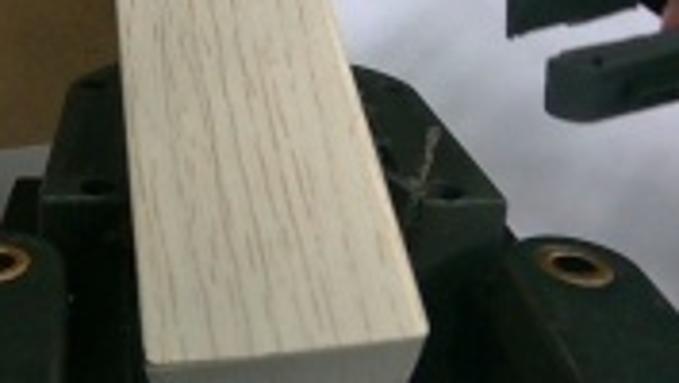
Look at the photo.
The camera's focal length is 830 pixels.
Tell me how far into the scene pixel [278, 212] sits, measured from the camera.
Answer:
Depth: 6.8 cm.
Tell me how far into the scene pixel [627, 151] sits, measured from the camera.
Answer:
Depth: 43.4 cm.
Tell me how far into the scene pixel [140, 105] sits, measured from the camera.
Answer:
Depth: 7.2 cm.
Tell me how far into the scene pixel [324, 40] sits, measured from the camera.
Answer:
Depth: 8.0 cm.
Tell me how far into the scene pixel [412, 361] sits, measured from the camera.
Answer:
Depth: 6.8 cm.
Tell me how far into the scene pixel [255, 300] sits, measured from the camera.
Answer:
Depth: 6.3 cm.
